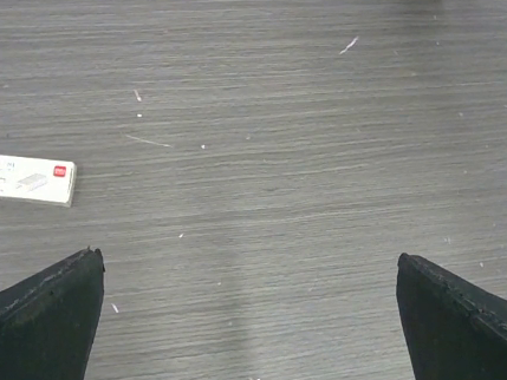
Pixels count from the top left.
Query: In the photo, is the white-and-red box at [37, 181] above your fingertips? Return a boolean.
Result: true
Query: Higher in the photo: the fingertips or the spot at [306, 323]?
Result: the fingertips
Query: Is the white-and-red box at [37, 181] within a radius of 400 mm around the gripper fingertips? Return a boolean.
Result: true
